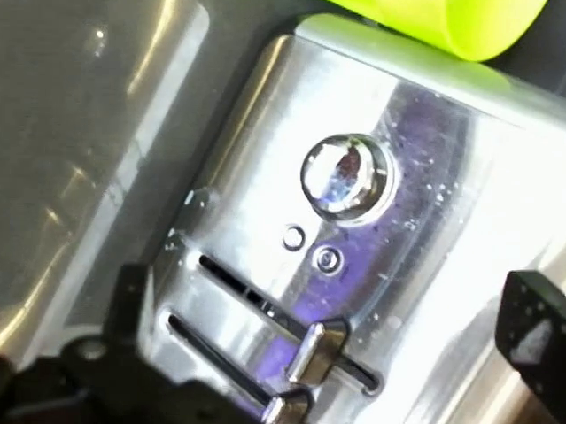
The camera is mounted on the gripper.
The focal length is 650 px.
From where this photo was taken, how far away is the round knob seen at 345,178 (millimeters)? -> Around 261 mm.
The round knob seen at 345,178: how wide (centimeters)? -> Around 3.5 cm.
